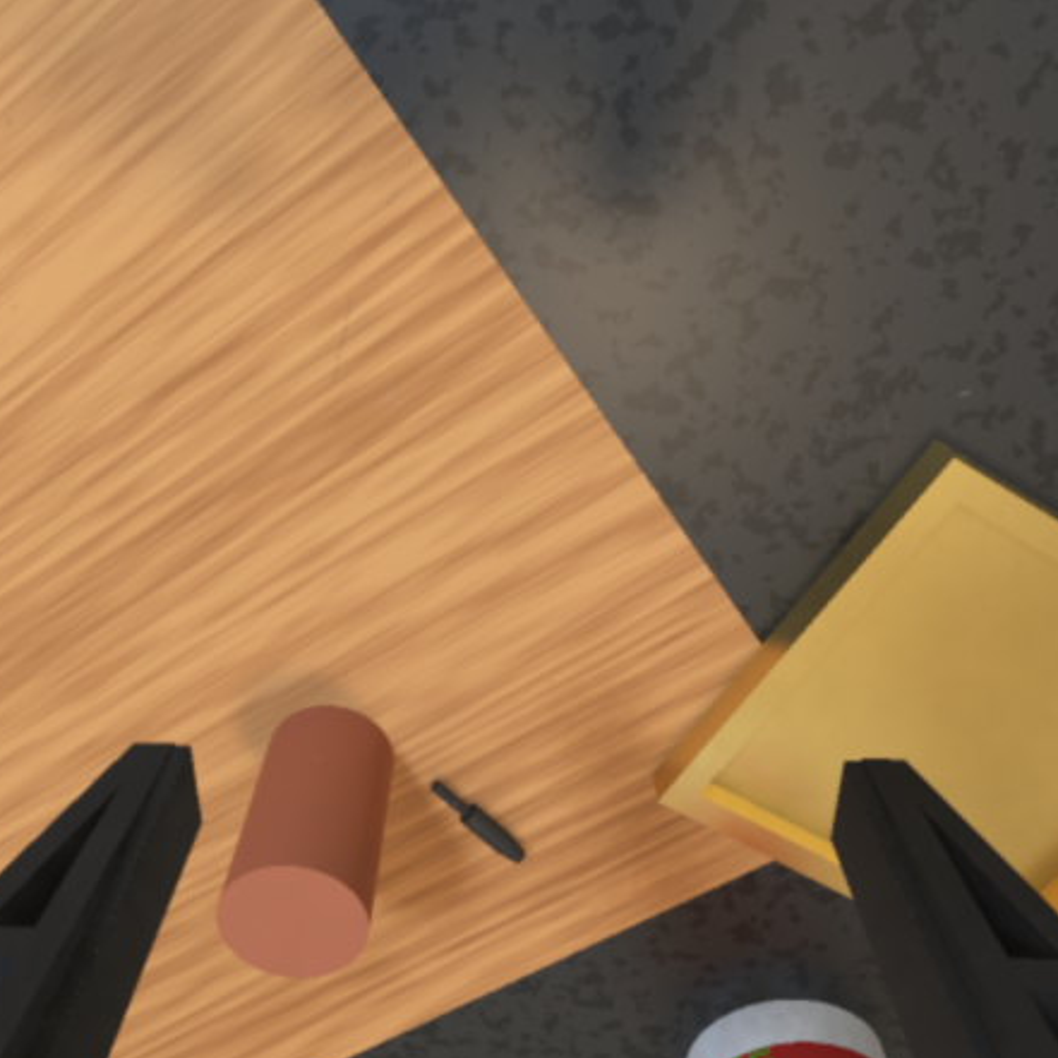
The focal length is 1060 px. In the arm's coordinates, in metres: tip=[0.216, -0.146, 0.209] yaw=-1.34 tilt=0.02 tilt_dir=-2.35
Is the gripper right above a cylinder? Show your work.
Cylinder: pixel (310, 845)
Going straight down, the gripper lands at: (509, 366)
Gap right in the picture: about -0.045 m
Gap up in the picture: about -0.097 m
Picture right, in the arm's axes = (cos(yaw), sin(yaw)) = (cos(-1.34), sin(-1.34)) = (0.229, -0.973)
Picture up, in the arm's axes = (-sin(yaw), cos(yaw)) = (0.973, 0.229)
Move = gap right * picture right + gap up * picture up = -0.045 * (0.229, -0.973) + (-0.097) * (0.973, 0.229) = (-0.105, 0.022) m
Target = tip + move = (0.216, -0.146) + (-0.105, 0.022) = (0.111, -0.124) m
Length of the move = sqrt((-0.105)^2 + 0.022^2) = 0.107 m
Lined up (within 0.02 m)? 0.107 >= 0.02, so no
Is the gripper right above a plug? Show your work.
Plug: pixel (481, 824)
Going straight down, the gripper lands at: (509, 366)
Gap right in the picture: about -0.007 m
Gap up in the picture: about -0.132 m
Picture right, in the arm's axes = (cos(yaw), sin(yaw)) = (cos(-1.34), sin(-1.34)) = (0.229, -0.973)
Picture up, in the arm's axes = (-sin(yaw), cos(yaw)) = (0.973, 0.229)
Move = gap right * picture right + gap up * picture up = -0.007 * (0.229, -0.973) + (-0.132) * (0.973, 0.229) = (-0.130, -0.023) m
Target = tip + move = (0.216, -0.146) + (-0.130, -0.023) = (0.086, -0.169) m
Length of the move = sqrt((-0.130)^2 + (-0.023)^2) = 0.132 m
Lined up (within 0.02 m)? 0.132 >= 0.02, so no
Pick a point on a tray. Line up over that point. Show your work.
Tray: pixel (975, 694)
Going straight down, the gripper lands at: (509, 366)
Gap right in the picture: about 0.123 m
Gap up in the picture: about -0.089 m
Picture right, in the arm's axes = (cos(yaw), sin(yaw)) = (cos(-1.34), sin(-1.34)) = (0.229, -0.973)
Picture up, in the arm's axes = (-sin(yaw), cos(yaw)) = (0.973, 0.229)
Move = gap right * picture right + gap up * picture up = 0.123 * (0.229, -0.973) + (-0.089) * (0.973, 0.229) = (-0.058, -0.140) m
Target = tip + move = (0.216, -0.146) + (-0.058, -0.140) = (0.158, -0.286) m
Length of the move = sqrt((-0.058)^2 + (-0.140)^2) = 0.152 m
Lined up before the move (within 0.02 m)? 0.152 >= 0.02, so no
